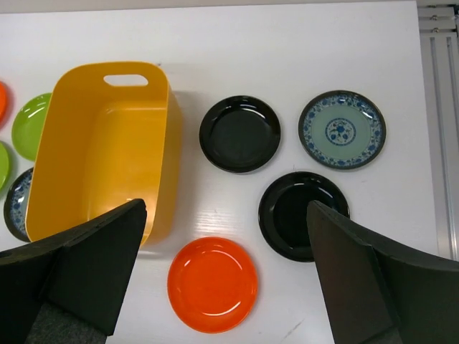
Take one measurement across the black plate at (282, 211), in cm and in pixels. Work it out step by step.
True span ≈ 14.8 cm
Edge pixels: (271, 246), (327, 179)
Span in pixels = √((327 - 271)² + (246 - 179)²) = 87 px
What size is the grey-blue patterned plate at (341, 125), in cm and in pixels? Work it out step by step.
True span ≈ 15.2 cm
Edge pixels: (298, 129), (385, 129)
Span in pixels = 385 - 298 = 87 px
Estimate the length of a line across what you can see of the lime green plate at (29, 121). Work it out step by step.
True span ≈ 12.5 cm
Edge pixels: (21, 155), (34, 98)
Span in pixels = √((34 - 21)² + (155 - 98)²) = 58 px
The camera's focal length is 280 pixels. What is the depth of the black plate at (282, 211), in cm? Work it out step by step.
Depth = focal length · true span / span in pixels = 280 · 14.8 / 87 = 47.6 cm
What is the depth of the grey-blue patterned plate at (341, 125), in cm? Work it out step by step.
Depth = focal length · true span / span in pixels = 280 · 15.2 / 87 = 48.9 cm
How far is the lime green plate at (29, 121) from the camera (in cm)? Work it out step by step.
Depth = focal length · true span / span in pixels = 280 · 12.5 / 58 = 60.3 cm
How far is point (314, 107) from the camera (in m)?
0.521
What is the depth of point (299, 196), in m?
0.487
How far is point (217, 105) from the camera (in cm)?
53.6
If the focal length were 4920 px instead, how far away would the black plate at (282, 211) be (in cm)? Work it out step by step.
Depth = focal length · true span / span in pixels = 4920 · 14.8 / 87 = 837.0 cm
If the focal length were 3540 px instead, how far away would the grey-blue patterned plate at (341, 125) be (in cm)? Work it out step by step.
Depth = focal length · true span / span in pixels = 3540 · 15.2 / 87 = 618.5 cm
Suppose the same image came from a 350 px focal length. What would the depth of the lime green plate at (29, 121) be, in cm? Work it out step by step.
Depth = focal length · true span / span in pixels = 350 · 12.5 / 58 = 75.4 cm
